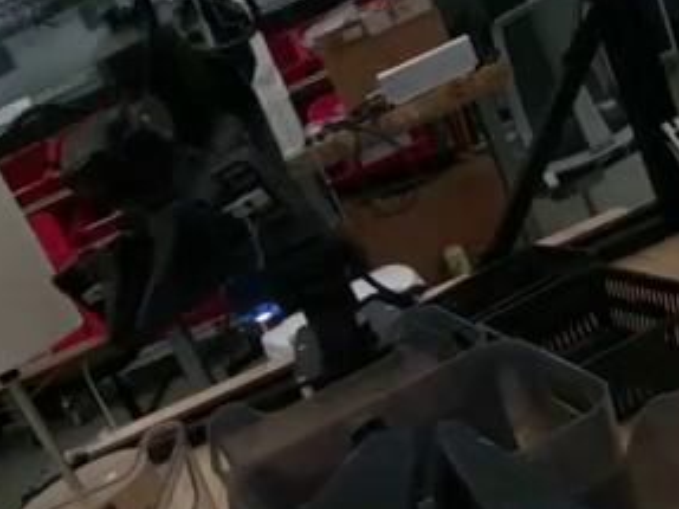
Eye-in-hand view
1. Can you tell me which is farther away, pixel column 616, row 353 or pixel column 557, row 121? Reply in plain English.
Pixel column 557, row 121 is the more distant one.
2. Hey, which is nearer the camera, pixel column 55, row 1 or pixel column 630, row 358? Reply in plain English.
pixel column 630, row 358
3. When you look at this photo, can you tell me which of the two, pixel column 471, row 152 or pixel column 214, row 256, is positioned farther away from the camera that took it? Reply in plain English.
Pixel column 471, row 152 lies farther out.
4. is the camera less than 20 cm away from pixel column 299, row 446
No.
